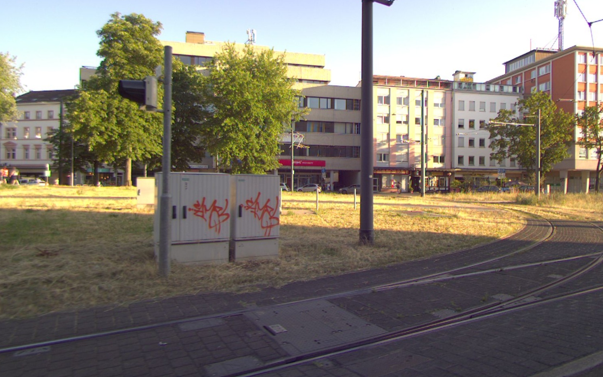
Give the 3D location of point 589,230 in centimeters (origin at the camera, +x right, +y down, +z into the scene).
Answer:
(895, 126, 1194)

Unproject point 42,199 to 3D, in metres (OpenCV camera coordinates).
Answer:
(-9.85, 0.40, 15.69)

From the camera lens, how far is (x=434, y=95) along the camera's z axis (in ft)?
210

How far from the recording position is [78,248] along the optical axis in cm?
660

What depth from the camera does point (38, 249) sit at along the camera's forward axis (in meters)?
6.39

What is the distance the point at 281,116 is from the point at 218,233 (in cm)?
3845

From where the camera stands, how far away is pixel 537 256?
7.81 meters

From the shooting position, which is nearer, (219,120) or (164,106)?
(164,106)

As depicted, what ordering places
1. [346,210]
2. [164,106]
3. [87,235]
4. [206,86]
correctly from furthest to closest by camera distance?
[206,86] > [346,210] > [87,235] > [164,106]

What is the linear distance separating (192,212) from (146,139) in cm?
3324

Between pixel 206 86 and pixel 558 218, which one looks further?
pixel 206 86

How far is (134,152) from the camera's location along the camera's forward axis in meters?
39.9

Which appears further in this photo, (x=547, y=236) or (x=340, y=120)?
(x=340, y=120)

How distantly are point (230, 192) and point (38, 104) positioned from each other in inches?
3433

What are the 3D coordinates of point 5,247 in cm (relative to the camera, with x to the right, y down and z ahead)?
(-470, 89, 661)

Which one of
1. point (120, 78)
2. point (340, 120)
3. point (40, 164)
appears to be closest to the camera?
point (120, 78)

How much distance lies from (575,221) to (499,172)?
4493 cm

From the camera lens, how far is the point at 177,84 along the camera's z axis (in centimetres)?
4571

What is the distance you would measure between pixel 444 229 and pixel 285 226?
14.0 feet

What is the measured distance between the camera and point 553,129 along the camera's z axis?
55.1m

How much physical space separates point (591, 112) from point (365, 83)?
207ft

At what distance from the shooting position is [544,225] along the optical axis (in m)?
13.1

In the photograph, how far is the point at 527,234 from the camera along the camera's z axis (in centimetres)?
1081
